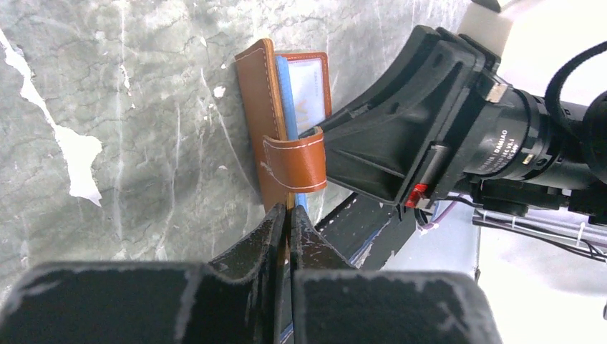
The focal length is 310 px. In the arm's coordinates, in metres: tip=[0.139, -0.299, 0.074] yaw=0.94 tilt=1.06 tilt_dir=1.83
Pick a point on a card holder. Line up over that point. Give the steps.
Card holder: at (289, 160)
Where the gripper would land: (213, 191)
Offset right in the image ~ -0.015 m (measured in the arm's xy plane; from this camera angle, the point appears right of the landing spot)
Offset up in the image ~ 0.026 m
Image right, in the arm's axes = (cos(yaw), sin(yaw)) = (cos(0.94), sin(0.94)) = (0.590, 0.808)
Image up, in the arm's axes = (-sin(yaw), cos(yaw)) = (-0.808, 0.590)
Move = offset right * image right + offset up * image up = -0.015 * (0.590, 0.808) + 0.026 * (-0.808, 0.590) = (-0.030, 0.003) m
New position = tip + move = (0.139, -0.299) + (-0.030, 0.003) = (0.109, -0.296) m
Length of the move = sqrt((-0.030)**2 + 0.003**2) = 0.030 m
Lined up already (within 0.02 m)? 0.030 >= 0.02, so no
